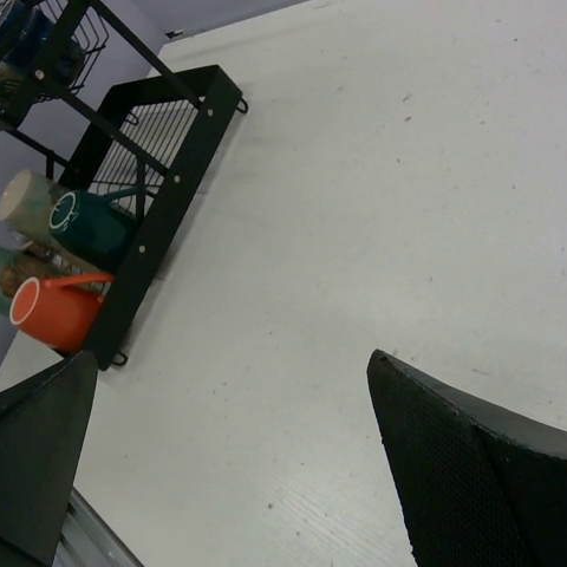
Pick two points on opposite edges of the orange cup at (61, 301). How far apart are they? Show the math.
Physical span ≈ 8.9 cm
Endpoints: (22, 282), (94, 317)
Span in pixels = √((94 - 22)² + (317 - 282)²) = 80 px
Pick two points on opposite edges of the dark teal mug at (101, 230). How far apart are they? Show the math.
Physical span ≈ 9.5 cm
Endpoints: (50, 230), (136, 230)
Span in pixels = 136 - 50 = 86 px
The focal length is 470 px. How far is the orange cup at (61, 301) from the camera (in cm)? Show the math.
Distance from the camera = focal length × physical span / span in pixels = 470 × 8.9 / 80 = 52.3 cm
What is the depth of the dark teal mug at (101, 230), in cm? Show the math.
Distance from the camera = focal length × physical span / span in pixels = 470 × 9.5 / 86 = 51.9 cm
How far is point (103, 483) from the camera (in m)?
0.508
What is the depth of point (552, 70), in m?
0.367
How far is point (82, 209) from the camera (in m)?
0.507
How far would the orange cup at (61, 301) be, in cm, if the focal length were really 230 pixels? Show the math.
Distance from the camera = focal length × physical span / span in pixels = 230 × 8.9 / 80 = 25.6 cm
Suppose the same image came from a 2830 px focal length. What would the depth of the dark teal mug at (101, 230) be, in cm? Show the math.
Distance from the camera = focal length × physical span / span in pixels = 2830 × 9.5 / 86 = 312.6 cm
